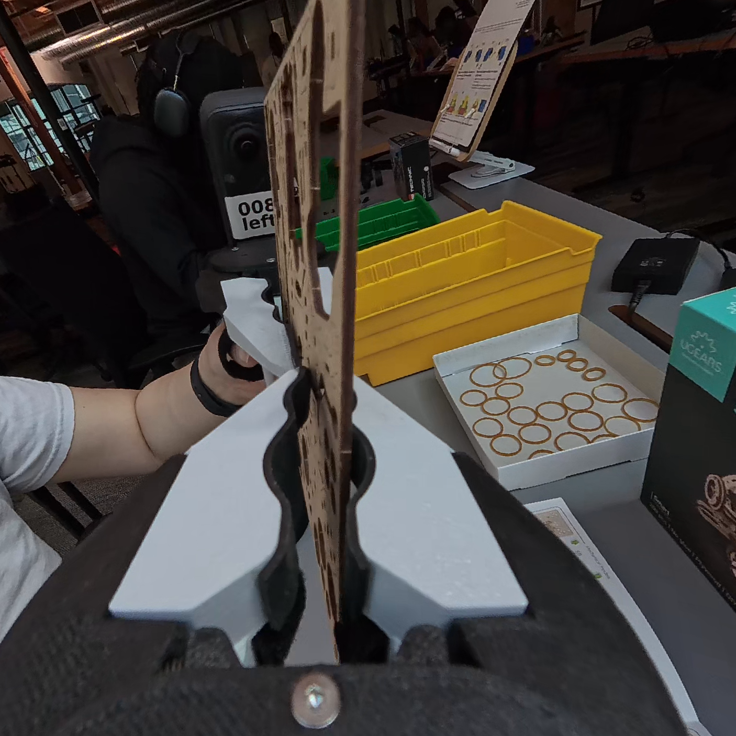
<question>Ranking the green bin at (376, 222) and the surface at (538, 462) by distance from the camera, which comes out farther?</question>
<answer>Probably the green bin at (376, 222).</answer>
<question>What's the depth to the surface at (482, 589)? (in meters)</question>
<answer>0.066m from the camera.</answer>
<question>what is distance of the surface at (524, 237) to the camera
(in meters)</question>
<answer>It's about 0.633m away.</answer>
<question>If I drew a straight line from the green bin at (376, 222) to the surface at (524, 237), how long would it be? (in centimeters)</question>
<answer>Roughly 34.8cm.</answer>
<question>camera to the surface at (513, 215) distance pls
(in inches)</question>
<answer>Estimated at 25.3in.</answer>
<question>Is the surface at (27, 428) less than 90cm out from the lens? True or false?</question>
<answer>true</answer>
